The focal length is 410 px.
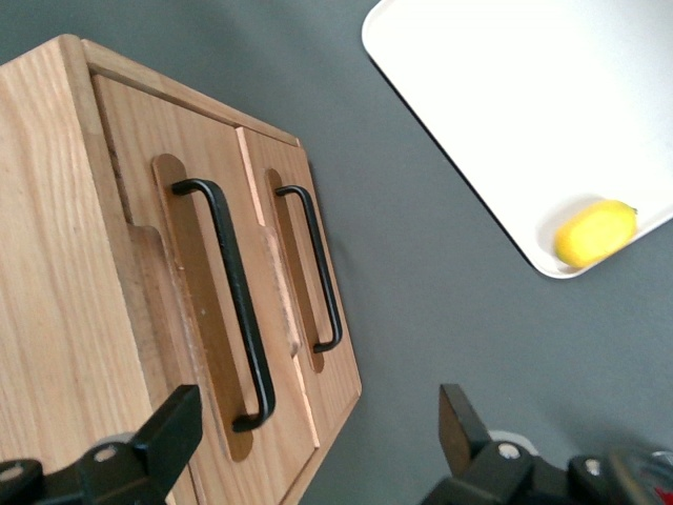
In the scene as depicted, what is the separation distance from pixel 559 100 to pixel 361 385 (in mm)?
417

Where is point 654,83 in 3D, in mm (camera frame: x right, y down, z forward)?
(318, -172, 408)

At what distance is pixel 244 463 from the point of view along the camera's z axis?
275 millimetres

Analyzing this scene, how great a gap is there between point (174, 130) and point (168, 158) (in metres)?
0.03

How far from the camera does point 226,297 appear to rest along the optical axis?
29.4cm

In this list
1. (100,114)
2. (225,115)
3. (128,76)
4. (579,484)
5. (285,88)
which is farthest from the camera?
(285,88)

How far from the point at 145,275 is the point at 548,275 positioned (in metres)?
0.41

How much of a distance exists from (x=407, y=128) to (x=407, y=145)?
2.0cm

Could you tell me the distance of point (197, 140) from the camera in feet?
1.03

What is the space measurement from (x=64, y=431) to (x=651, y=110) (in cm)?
57.0

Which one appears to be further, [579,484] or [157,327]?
[157,327]

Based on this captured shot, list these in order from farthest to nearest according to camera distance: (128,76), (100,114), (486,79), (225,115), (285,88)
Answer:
1. (285,88)
2. (486,79)
3. (225,115)
4. (128,76)
5. (100,114)

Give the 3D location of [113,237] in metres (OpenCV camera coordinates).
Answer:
(-0.122, -0.008, 0.215)

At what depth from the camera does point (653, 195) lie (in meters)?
0.42

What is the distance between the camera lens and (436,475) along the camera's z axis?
1.729 ft

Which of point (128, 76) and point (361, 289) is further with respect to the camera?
point (361, 289)

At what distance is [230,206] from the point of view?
33.9 centimetres

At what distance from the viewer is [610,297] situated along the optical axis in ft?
1.46

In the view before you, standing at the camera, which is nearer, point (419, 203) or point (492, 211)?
point (492, 211)

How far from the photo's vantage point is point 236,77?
546 mm

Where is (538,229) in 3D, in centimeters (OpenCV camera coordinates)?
(22.2, -2.6, 45.4)

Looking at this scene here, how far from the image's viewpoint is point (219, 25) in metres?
0.54

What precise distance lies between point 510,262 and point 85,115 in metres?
0.43
